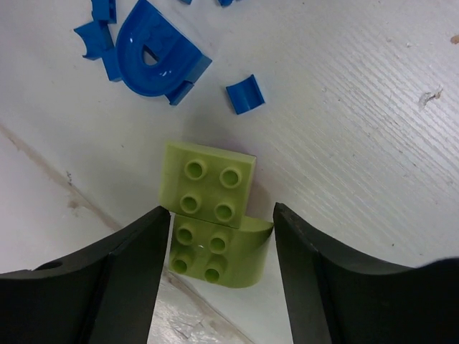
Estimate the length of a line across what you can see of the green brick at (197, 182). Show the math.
Actual size: about 4.1 cm
Endpoints: (162, 175), (248, 192)
Size in the image = sqrt((248 - 162)^2 + (192 - 175)^2) = 88 px
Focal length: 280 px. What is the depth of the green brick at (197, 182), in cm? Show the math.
Distance from the camera = focal length * actual size / size in the image = 280 * 4.1 / 88 = 13.0 cm
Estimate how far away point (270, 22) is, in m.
0.143
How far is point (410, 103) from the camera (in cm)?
14.0
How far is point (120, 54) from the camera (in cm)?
15.1
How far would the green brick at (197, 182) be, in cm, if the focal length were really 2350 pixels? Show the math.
Distance from the camera = focal length * actual size / size in the image = 2350 * 4.1 / 88 = 109.5 cm
